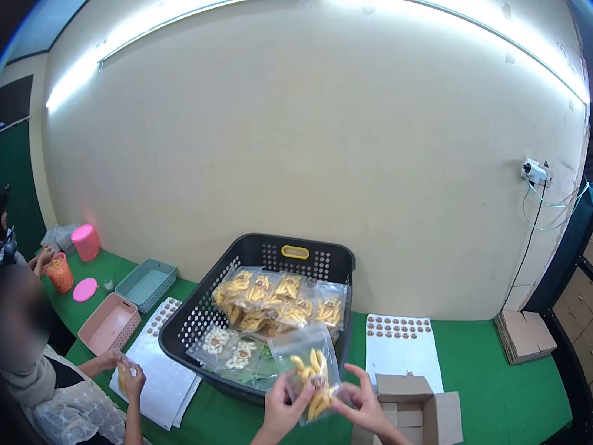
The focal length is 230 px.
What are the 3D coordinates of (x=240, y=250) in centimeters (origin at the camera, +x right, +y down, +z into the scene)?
(-20.9, 10.1, 82.2)

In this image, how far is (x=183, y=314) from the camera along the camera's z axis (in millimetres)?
523

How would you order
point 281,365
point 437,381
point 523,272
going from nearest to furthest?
point 281,365, point 437,381, point 523,272

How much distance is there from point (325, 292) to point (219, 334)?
0.36 m

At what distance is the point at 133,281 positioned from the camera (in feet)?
3.11

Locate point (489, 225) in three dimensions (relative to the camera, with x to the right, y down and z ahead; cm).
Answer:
(73.6, 0.9, 63.6)

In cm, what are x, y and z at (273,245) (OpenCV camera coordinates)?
(-8.8, 8.5, 85.0)

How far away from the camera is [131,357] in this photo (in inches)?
23.65

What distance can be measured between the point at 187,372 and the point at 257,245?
0.57m

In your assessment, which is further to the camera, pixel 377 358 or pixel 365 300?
pixel 365 300

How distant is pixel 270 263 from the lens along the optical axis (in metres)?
0.88

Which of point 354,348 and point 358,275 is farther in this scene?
point 358,275

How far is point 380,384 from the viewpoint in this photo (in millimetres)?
531

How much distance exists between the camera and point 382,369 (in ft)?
2.18

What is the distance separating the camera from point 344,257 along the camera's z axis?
0.74 meters

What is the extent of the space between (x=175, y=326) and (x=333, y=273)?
564 mm

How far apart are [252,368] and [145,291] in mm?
712

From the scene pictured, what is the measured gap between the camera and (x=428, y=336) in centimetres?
78.0

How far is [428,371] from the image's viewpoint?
0.61m

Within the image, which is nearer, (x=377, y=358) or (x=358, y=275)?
(x=377, y=358)

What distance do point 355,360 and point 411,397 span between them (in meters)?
0.26

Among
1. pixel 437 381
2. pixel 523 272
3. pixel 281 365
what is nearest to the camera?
pixel 281 365

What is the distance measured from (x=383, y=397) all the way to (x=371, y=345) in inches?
11.05
